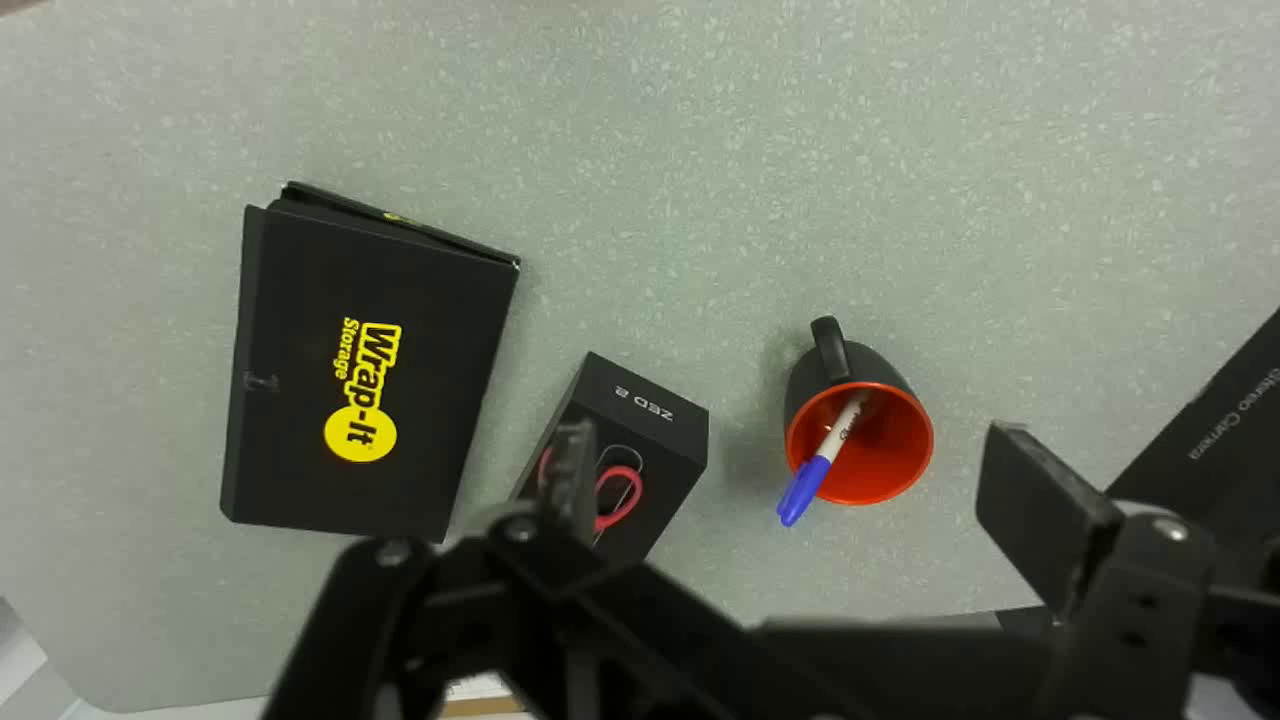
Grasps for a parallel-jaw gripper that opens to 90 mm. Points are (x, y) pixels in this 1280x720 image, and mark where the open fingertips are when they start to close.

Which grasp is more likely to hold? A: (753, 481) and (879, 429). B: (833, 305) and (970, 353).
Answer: A

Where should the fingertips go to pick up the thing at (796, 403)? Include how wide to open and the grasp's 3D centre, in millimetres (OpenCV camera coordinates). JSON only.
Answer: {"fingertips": [[772, 462], [905, 505]], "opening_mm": 90, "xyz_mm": [125, 77, 469]}

